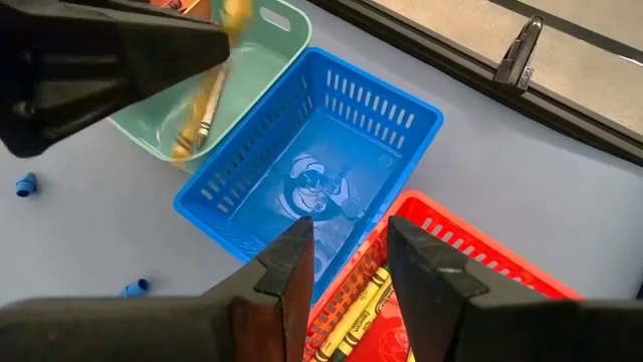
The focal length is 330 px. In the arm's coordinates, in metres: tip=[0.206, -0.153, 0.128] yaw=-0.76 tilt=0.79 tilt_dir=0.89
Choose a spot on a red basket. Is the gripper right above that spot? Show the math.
Red basket: pixel (438, 218)
Where the gripper would land: (350, 271)
Error right in the image ≈ 0.052 m
Error up in the image ≈ 0.030 m
Image right, in the arm's axes = (cos(yaw), sin(yaw)) = (cos(-0.76), sin(-0.76)) = (0.725, -0.689)
Image up, in the arm's axes = (-sin(yaw), cos(yaw)) = (0.689, 0.725)
Move = error right × image right + error up × image up = 0.052 × (0.725, -0.689) + 0.030 × (0.689, 0.725) = (0.058, -0.014) m
Target = tip + move = (0.206, -0.153) + (0.058, -0.014) = (0.264, -0.167) m
Distance to move = √(0.058² + (-0.014)²) = 0.060 m
Lined up (within 0.02 m)? 0.060 ≥ 0.02, so no
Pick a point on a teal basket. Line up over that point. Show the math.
Teal basket: pixel (263, 40)
Where the gripper would land: (350, 271)
Error right in the image ≈ -0.072 m
Error up in the image ≈ 0.215 m
Image right, in the arm's axes = (cos(yaw), sin(yaw)) = (cos(-0.76), sin(-0.76)) = (0.725, -0.689)
Image up, in the arm's axes = (-sin(yaw), cos(yaw)) = (0.689, 0.725)
Move = error right × image right + error up × image up = -0.072 × (0.725, -0.689) + 0.215 × (0.689, 0.725) = (0.096, 0.205) m
Target = tip + move = (0.206, -0.153) + (0.096, 0.205) = (0.302, 0.052) m
Distance to move = √(0.096² + 0.205²) = 0.226 m
Lined up before the move (within 0.02 m)? 0.226 ≥ 0.02, so no
